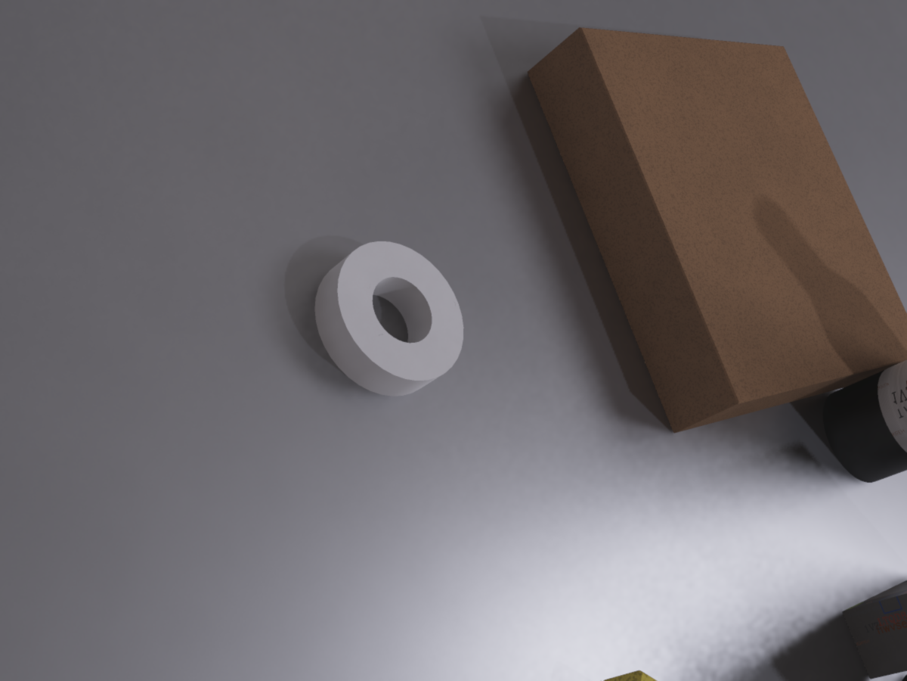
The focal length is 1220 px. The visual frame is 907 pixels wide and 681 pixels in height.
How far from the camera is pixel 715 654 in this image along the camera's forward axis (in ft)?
1.974

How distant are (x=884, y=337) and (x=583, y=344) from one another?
0.215 metres

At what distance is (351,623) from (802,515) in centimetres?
31.6

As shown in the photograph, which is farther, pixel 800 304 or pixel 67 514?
pixel 800 304

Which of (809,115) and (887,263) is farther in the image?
(887,263)

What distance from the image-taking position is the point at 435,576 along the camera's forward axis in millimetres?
517

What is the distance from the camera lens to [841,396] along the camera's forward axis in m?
0.739

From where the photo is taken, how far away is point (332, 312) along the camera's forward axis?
0.522 meters

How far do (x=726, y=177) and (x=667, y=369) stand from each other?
0.412ft

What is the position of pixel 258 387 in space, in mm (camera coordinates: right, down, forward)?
(-80, 19, 500)

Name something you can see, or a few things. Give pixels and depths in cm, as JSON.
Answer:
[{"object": "box", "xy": [719, 220], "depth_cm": 67.2}]

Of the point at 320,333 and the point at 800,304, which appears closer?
the point at 320,333

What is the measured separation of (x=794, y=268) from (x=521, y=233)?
0.565 ft

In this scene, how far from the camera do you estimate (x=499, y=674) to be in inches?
20.35

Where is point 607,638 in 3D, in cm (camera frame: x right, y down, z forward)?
(7.1, 13.8, 56.2)

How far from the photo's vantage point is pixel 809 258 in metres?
0.714

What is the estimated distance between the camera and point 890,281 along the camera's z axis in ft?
2.501

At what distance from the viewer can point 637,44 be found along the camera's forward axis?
0.692 meters
